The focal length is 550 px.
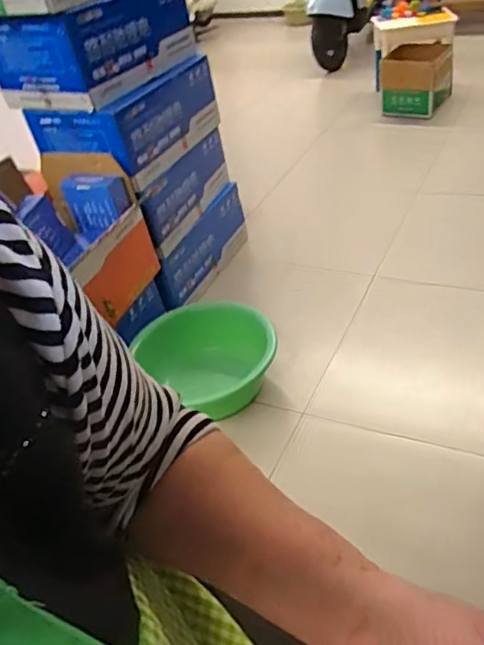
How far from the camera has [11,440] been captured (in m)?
0.202

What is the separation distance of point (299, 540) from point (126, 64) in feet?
4.510

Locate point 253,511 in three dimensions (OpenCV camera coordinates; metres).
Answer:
(0.010, 0.120, 0.347)

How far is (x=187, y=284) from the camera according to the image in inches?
68.55

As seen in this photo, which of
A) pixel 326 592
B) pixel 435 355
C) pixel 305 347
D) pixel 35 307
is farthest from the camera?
pixel 305 347

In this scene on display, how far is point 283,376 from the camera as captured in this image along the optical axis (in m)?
1.911

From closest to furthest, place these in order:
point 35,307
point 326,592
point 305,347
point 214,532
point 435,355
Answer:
1. point 35,307
2. point 326,592
3. point 214,532
4. point 435,355
5. point 305,347

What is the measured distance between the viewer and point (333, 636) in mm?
300

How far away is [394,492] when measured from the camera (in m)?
1.168

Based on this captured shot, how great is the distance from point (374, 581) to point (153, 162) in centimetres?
130.0

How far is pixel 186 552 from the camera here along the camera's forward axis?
1.160ft

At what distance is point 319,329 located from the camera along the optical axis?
1.875 m

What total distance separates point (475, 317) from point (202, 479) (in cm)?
141.2

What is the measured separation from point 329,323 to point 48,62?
107.8cm

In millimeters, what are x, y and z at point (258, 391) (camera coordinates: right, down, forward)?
(51, 182, 1418)

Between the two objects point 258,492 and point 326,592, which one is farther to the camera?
point 258,492

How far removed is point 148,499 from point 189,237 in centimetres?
137.4

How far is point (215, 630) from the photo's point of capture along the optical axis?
0.403 meters

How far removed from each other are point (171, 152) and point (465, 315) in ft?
3.166

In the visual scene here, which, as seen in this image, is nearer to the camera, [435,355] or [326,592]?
[326,592]

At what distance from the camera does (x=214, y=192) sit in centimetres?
178.2

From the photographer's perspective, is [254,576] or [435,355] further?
[435,355]

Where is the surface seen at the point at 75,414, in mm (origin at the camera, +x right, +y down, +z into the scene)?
(-68, 40, 245)
